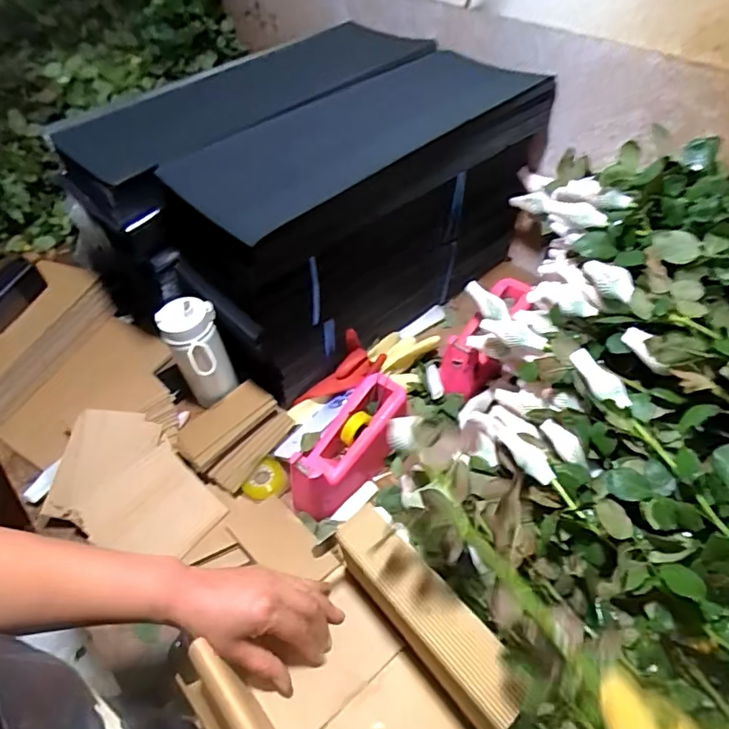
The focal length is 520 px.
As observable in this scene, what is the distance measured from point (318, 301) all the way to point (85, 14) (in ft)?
5.30

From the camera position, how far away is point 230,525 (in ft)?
2.29

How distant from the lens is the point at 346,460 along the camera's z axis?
0.70 m

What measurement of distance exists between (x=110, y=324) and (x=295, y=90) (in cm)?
53.8

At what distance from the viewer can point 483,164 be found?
0.78 metres

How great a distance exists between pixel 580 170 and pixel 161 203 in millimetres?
631

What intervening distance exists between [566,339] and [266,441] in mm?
441

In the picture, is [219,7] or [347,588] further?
[219,7]

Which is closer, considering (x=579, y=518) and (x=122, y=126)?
(x=579, y=518)

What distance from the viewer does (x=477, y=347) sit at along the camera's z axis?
0.74 m

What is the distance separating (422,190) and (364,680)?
591mm

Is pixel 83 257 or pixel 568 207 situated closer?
pixel 568 207

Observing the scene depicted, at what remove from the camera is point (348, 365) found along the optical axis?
0.84m

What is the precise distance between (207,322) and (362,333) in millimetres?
243

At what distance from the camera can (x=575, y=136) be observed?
0.84m

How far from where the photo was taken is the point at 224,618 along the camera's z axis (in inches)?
18.51

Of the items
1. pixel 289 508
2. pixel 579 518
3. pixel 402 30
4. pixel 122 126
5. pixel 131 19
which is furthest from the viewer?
pixel 131 19

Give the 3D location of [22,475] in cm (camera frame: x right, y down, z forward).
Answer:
(-52.7, 17.0, 80.9)

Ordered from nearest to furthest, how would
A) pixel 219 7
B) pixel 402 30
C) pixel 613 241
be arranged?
1. pixel 613 241
2. pixel 402 30
3. pixel 219 7

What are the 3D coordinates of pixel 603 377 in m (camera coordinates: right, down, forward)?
(0.268, 0.015, 0.588)

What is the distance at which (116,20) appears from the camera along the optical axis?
161.1cm

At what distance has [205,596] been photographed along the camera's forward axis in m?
0.48

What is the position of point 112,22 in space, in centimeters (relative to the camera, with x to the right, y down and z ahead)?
(-77.8, -105.6, 162.1)
